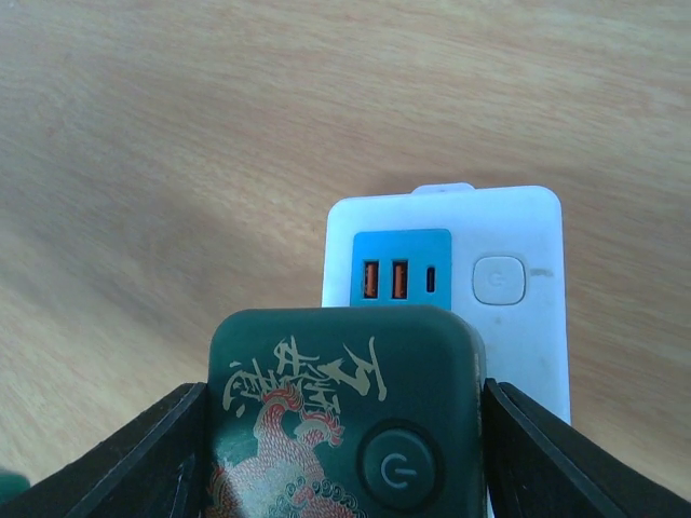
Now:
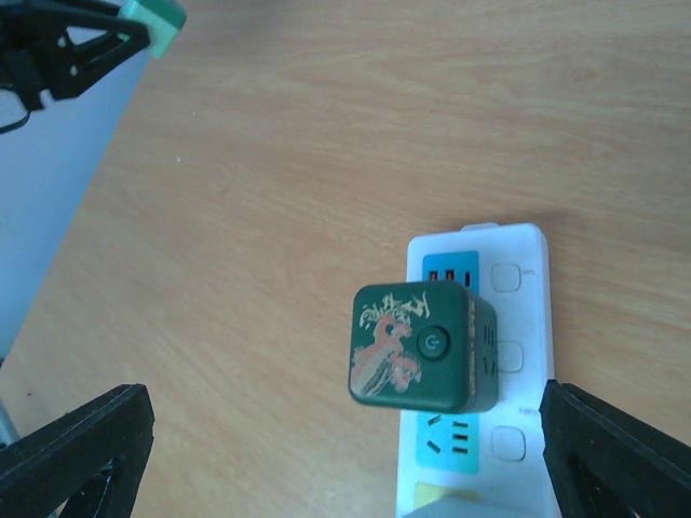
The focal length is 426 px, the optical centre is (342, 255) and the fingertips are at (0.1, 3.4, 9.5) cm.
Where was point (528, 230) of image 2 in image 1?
[541, 199]
